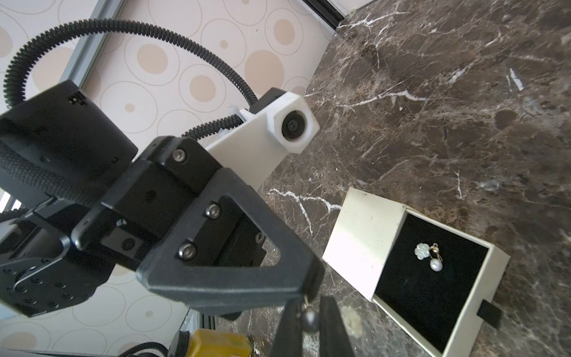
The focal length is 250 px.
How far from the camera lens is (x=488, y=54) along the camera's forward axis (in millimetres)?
219

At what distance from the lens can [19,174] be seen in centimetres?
15.8

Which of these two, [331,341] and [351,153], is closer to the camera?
[331,341]

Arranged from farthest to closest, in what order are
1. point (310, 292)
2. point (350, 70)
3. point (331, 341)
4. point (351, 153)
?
point (350, 70), point (351, 153), point (310, 292), point (331, 341)

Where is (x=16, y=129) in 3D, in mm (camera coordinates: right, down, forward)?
(-142, -25, 148)

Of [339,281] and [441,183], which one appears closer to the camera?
[441,183]

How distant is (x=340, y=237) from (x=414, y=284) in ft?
0.270

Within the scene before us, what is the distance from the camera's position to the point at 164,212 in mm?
139

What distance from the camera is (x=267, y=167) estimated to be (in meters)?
0.187

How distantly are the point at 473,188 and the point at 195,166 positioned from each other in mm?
211

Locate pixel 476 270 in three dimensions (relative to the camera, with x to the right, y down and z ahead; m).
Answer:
(0.125, 0.056, 0.152)

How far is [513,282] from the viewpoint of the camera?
0.149 m

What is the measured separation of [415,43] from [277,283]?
0.353 m

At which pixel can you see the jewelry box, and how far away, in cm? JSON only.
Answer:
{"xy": [361, 242], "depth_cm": 22.8}

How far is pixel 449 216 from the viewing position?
0.656ft

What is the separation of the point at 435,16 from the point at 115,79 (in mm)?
614

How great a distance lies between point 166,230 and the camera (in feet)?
0.459

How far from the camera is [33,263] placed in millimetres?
202
